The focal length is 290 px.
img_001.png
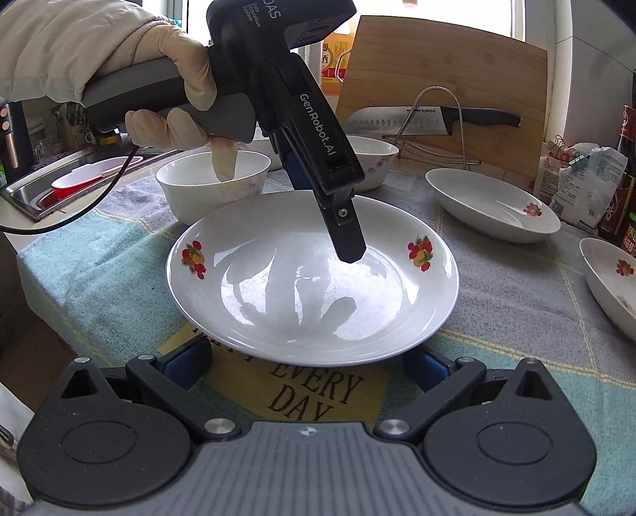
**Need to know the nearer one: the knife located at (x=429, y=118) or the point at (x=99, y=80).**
point at (x=99, y=80)

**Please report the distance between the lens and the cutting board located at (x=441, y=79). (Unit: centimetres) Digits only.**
37.4

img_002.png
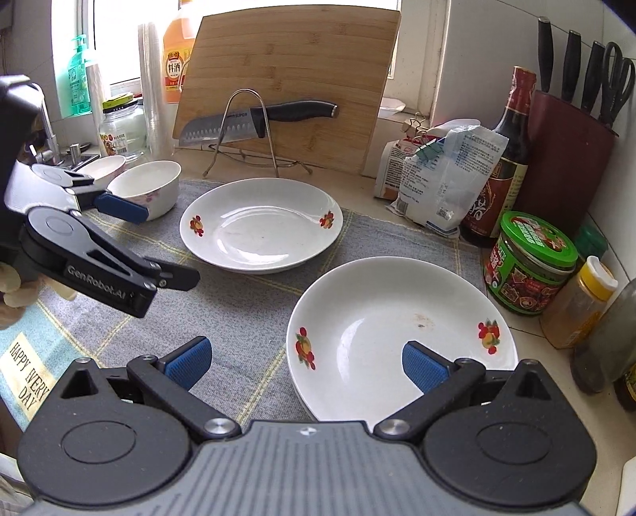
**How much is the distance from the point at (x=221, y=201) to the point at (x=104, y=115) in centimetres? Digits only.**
43.7

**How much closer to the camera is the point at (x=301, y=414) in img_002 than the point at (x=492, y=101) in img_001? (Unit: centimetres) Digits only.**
14.8

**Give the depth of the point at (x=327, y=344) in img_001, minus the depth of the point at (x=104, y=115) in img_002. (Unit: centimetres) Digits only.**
-32.7

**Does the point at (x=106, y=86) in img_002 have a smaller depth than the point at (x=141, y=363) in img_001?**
No

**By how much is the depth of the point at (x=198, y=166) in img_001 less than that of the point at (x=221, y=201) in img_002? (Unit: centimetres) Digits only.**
7.1

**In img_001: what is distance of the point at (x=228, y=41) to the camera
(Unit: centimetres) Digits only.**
13.3

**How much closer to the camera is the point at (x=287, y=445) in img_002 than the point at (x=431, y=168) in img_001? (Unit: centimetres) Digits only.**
41.5

